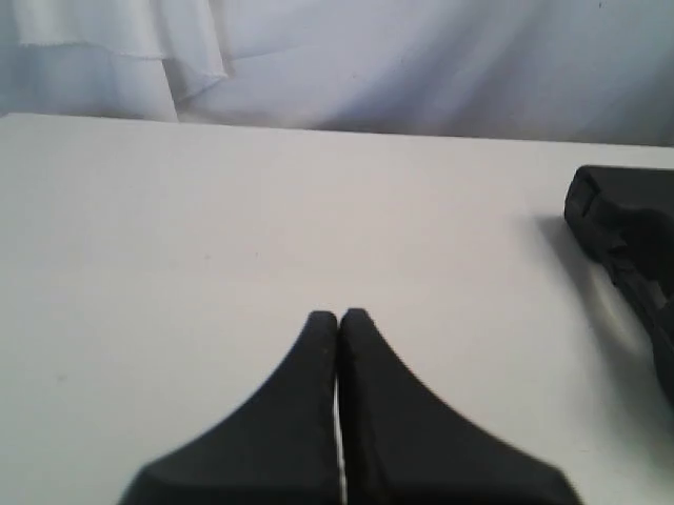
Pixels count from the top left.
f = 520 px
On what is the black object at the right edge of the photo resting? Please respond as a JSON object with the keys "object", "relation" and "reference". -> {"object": "black object", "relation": "on", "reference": "table"}
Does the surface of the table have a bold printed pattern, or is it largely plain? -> The surface of the table is largely plain.
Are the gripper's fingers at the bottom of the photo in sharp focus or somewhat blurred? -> The gripper's fingers are somewhat blurred.
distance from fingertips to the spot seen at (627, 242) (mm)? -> 376 mm
